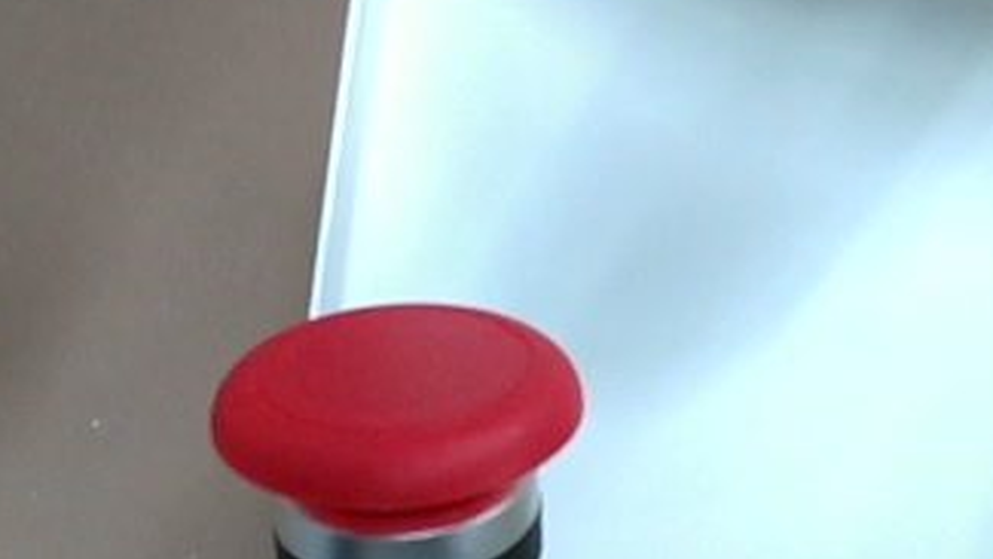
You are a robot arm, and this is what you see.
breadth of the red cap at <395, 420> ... 4 cm.
